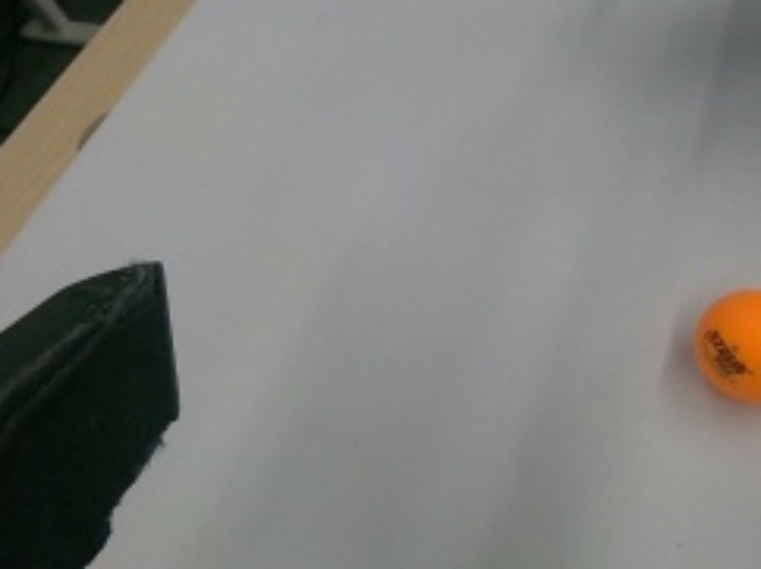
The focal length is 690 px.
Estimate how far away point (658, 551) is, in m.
0.24
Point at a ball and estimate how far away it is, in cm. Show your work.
Pixel: (753, 347)
Edge pixels: (754, 290), (754, 403)
Apparent size = 403 - 290 = 113 px
True size ~ 3.9 cm
Depth = focal length * true size / apparent size = 690 * 3.9 / 113 = 23.8 cm
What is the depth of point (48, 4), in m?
1.65
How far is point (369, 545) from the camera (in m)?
0.26
